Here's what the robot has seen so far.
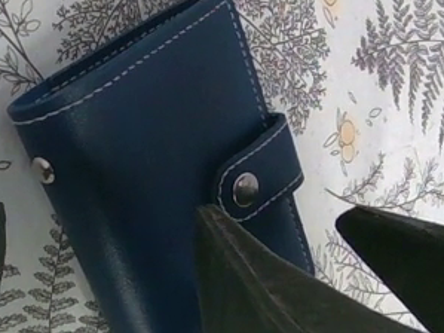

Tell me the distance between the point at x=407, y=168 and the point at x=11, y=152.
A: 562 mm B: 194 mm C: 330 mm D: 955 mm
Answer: B
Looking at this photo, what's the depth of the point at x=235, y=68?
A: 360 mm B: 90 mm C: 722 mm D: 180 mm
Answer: D
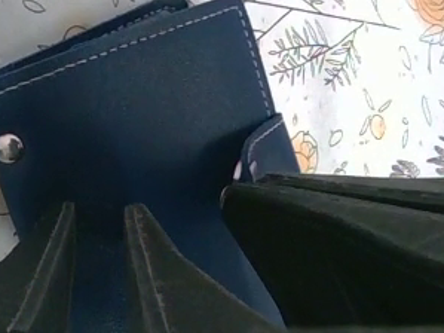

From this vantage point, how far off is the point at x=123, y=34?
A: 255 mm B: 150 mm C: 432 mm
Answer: B
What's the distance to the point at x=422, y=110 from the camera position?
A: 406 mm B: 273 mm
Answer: B
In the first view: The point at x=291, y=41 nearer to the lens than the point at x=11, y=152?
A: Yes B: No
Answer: B
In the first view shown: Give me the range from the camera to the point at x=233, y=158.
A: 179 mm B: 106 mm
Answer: A
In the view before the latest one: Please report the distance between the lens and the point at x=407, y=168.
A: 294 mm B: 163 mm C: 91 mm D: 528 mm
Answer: A
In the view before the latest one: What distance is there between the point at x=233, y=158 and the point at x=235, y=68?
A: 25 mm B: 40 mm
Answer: A
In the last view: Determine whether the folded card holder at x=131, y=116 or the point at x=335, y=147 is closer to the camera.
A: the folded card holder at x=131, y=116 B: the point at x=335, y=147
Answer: A
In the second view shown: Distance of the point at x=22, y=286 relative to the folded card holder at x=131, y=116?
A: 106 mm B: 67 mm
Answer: B
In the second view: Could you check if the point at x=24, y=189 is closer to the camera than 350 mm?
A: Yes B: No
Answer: A
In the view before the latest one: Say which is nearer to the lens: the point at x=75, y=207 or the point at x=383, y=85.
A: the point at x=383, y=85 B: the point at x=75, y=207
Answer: B
